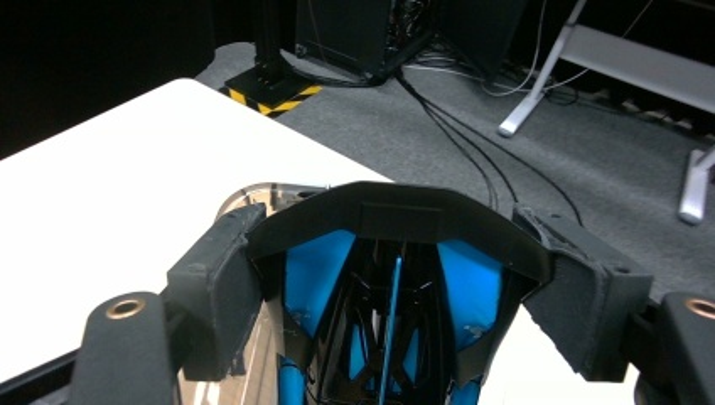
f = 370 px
Which has the larger depth value, the surface at (x=474, y=274) or the surface at (x=638, y=248)?
(A) the surface at (x=474, y=274)
(B) the surface at (x=638, y=248)
Answer: (B)
Which has the larger depth value, the surface at (x=34, y=358) or the surface at (x=697, y=289)?
(A) the surface at (x=697, y=289)
(B) the surface at (x=34, y=358)
Answer: (A)
Which has the larger depth value, the surface at (x=56, y=280) or the surface at (x=338, y=61)?
(A) the surface at (x=338, y=61)
(B) the surface at (x=56, y=280)
Answer: (A)
Is the surface at (x=619, y=118) less than 80 cm away from where the picture was taken?
(A) Yes
(B) No
Answer: (B)
